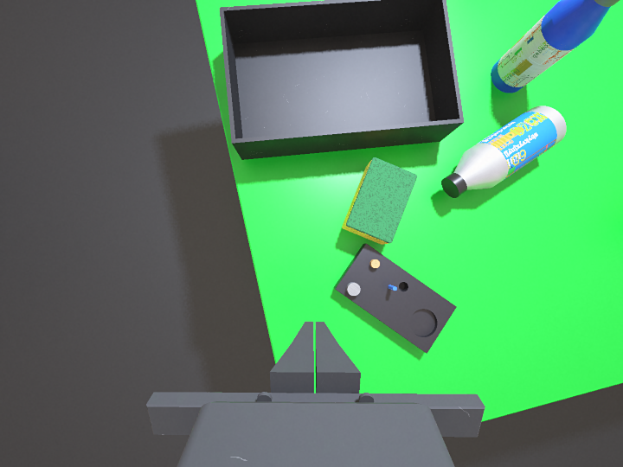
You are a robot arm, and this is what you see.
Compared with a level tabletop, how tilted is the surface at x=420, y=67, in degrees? 0 degrees.
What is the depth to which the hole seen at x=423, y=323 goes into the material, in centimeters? 0.6 cm.
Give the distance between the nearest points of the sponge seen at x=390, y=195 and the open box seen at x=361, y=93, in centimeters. 2.6 cm.
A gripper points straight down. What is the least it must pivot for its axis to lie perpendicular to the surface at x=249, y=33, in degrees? 90 degrees.
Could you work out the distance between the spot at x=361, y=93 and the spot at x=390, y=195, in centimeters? 15.7 cm.
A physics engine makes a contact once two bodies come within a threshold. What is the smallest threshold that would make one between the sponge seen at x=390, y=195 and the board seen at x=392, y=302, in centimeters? 0.8 cm.
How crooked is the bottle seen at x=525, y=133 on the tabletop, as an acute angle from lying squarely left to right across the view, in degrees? 33 degrees.
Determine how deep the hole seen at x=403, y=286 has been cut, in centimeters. 1.4 cm.
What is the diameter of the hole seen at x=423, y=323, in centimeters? 3.6 cm.
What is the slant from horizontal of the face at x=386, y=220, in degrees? 0 degrees.
